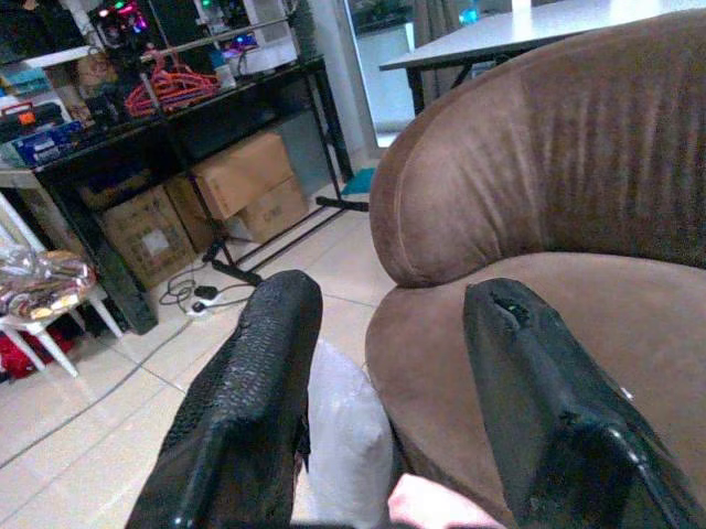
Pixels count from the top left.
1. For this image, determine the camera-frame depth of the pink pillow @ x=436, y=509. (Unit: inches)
about 20.7 inches
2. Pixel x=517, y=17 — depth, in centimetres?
about 125.7 centimetres
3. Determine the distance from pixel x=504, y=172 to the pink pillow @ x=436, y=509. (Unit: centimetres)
about 57.2 centimetres
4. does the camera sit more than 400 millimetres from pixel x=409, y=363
yes
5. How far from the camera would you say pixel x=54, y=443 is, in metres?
about 1.320 metres
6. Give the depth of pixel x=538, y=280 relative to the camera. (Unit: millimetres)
about 769 millimetres
